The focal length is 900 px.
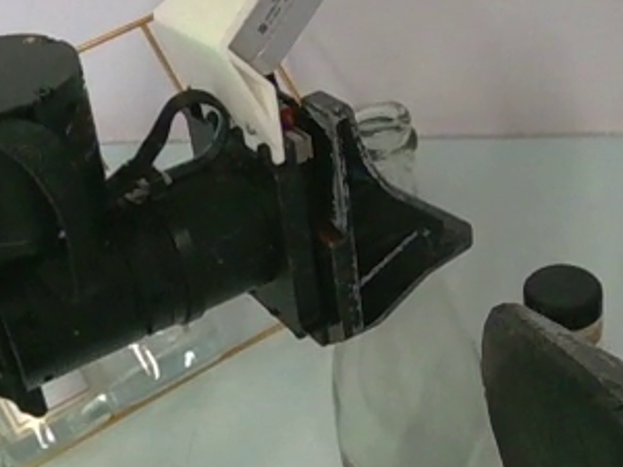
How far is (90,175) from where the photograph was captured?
275 millimetres

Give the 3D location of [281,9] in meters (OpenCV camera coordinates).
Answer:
(-0.011, -0.074, 0.295)

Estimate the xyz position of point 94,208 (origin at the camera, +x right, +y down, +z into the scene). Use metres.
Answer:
(-0.069, -0.008, 0.277)

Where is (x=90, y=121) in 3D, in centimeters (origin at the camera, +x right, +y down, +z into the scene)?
(-7.0, -3.5, 27.5)

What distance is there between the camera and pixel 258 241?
0.31 meters

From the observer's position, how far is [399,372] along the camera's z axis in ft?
1.43

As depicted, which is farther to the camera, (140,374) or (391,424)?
(140,374)

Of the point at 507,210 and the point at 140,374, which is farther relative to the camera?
the point at 507,210

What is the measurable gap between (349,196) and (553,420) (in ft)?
0.73

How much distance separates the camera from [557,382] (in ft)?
0.39

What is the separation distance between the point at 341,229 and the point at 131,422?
399 millimetres

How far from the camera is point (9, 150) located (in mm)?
249

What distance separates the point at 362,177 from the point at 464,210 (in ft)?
1.57

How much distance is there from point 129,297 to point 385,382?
18.2 cm

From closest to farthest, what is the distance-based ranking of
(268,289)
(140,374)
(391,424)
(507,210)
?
1. (268,289)
2. (391,424)
3. (140,374)
4. (507,210)

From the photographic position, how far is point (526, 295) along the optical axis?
0.35 m

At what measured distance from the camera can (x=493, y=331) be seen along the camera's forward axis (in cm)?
14.7

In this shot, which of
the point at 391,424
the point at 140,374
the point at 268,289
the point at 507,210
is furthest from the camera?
the point at 507,210

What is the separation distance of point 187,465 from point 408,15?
1.516ft

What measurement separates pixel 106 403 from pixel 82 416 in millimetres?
21

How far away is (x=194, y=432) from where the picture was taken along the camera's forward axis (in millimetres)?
651

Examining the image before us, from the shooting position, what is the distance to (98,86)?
0.98 meters
